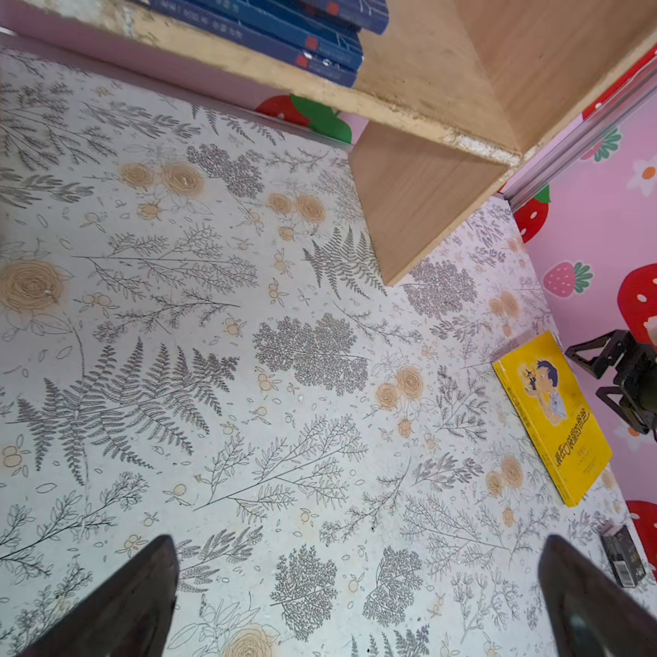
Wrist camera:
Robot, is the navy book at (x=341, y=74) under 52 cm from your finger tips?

Yes.

